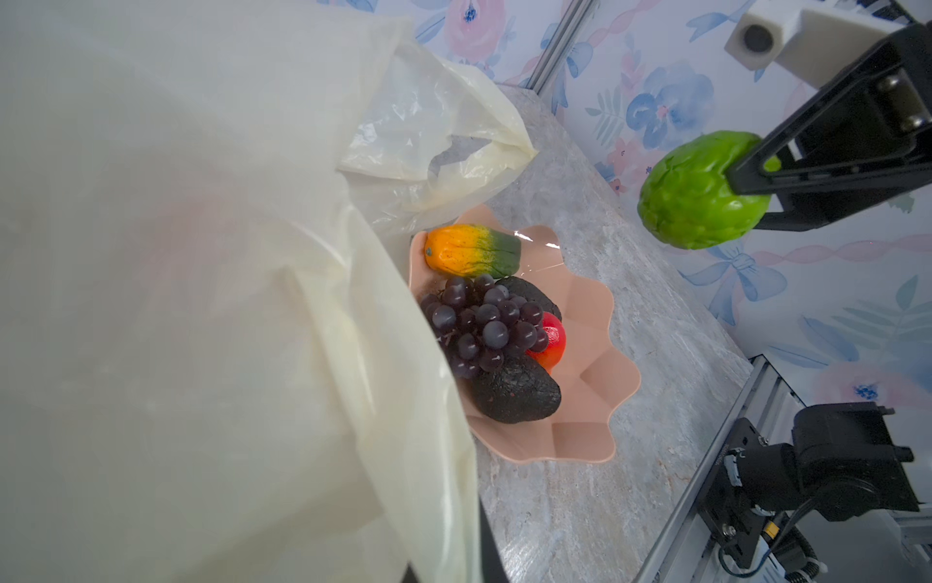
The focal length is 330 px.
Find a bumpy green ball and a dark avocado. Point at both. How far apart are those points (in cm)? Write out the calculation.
Bumpy green ball: at (690, 209), depth ≈ 19.7 cm
Dark avocado: at (516, 395), depth ≈ 26.2 cm
Gap across the image ≈ 15.6 cm
Depth gap = 26.2 - 19.7 = 6.5 cm
Straight-line distance = √(gap across the image² + depth gap²) = √(15.6² + 6.5²) = 16.9 cm
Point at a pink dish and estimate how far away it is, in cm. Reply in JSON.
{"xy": [597, 375], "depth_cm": 35.1}
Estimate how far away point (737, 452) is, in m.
0.412
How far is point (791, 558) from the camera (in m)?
0.376
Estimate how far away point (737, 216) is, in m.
0.190
